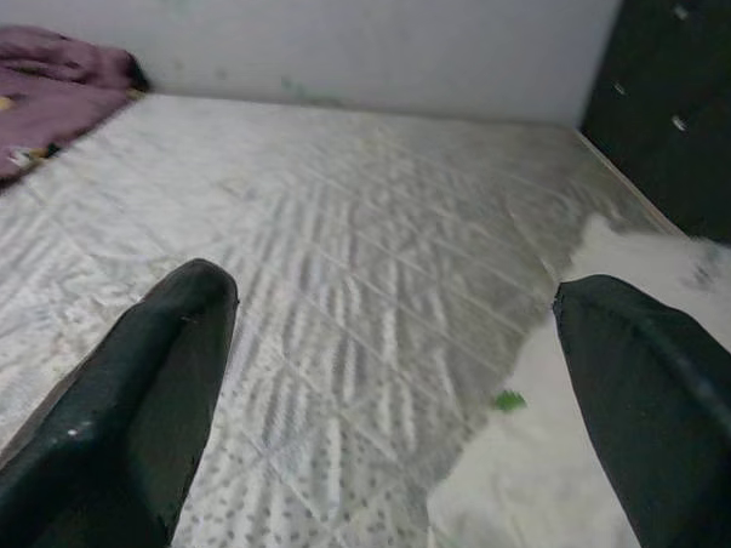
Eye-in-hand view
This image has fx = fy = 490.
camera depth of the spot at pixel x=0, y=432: 0.502 m
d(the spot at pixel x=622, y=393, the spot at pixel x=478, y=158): 1.174 m
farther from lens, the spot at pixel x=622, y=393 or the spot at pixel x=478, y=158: the spot at pixel x=478, y=158
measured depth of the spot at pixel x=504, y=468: 0.399 m
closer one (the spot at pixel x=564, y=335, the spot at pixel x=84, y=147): the spot at pixel x=564, y=335
